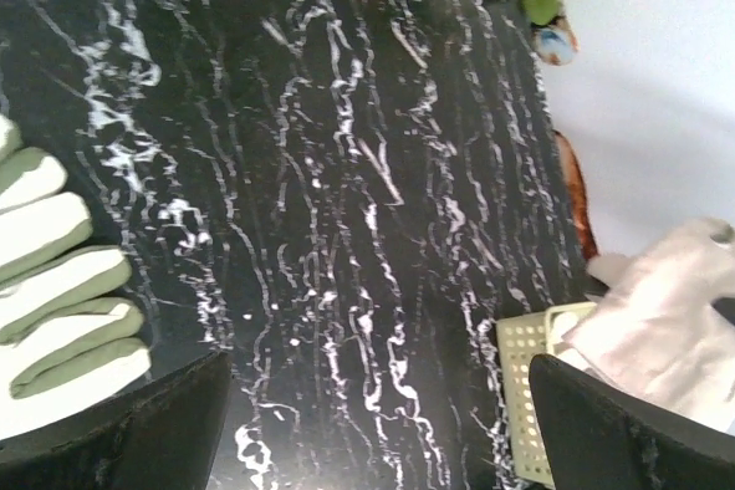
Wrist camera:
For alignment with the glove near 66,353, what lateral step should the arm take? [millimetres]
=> left by 211 mm
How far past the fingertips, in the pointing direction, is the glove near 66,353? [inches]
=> 4 in
